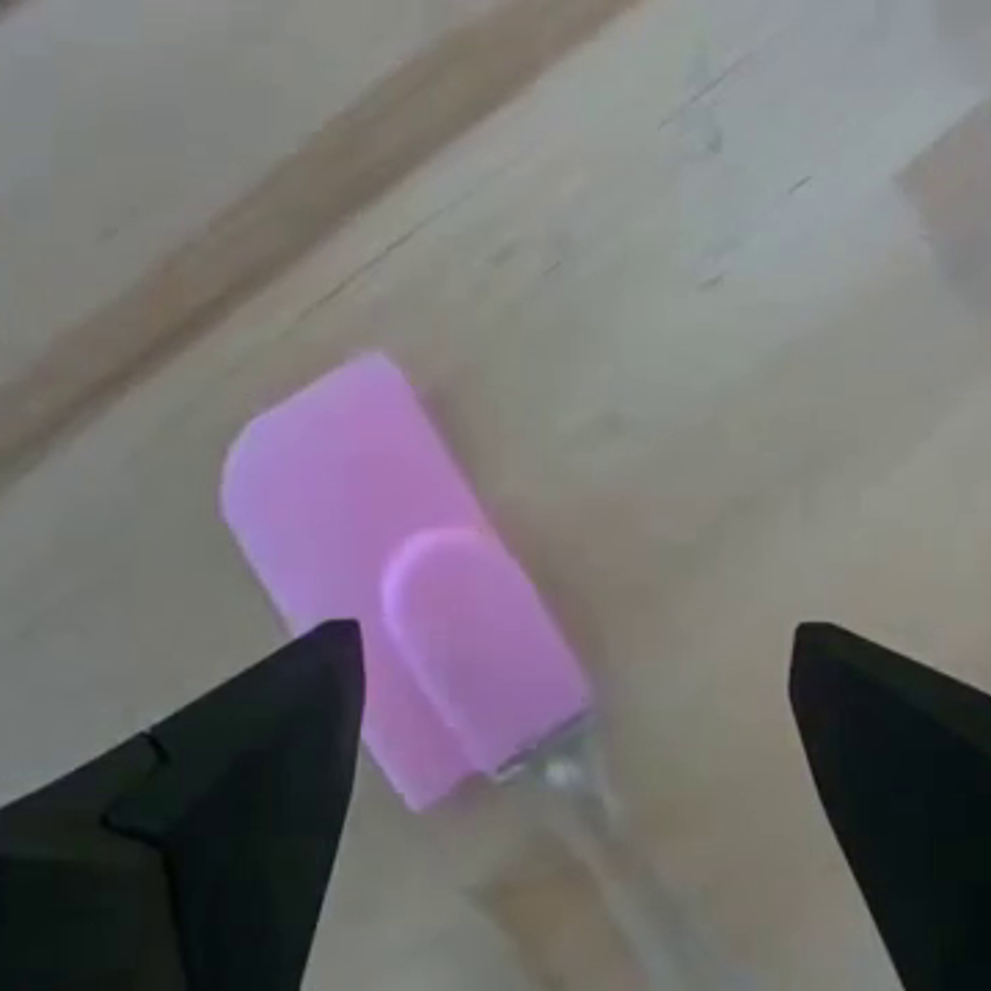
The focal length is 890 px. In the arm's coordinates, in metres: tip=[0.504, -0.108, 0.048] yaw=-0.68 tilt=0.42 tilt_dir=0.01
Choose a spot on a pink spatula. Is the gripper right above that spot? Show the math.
Pink spatula: pixel (397, 562)
Spot straight below the gripper: (522, 622)
Gap right in the picture ≈ -0.018 m
Gap up in the picture ≈ 0.010 m
Picture right, in the arm's axes = (cos(yaw), sin(yaw)) = (cos(-0.68), sin(-0.68)) = (0.778, -0.629)
Picture up, in the arm's axes = (-sin(yaw), cos(yaw)) = (0.629, 0.778)
Move = gap right × picture right + gap up × picture up = -0.018 × (0.778, -0.629) + 0.010 × (0.629, 0.778) = (-0.008, 0.019) m
New position = tip + move = (0.504, -0.108) + (-0.008, 0.019) = (0.496, -0.089) m
Distance to move = √((-0.008)² + 0.019²) = 0.021 m
Lined up (within 0.02 m)? 0.021 ≥ 0.02, so no
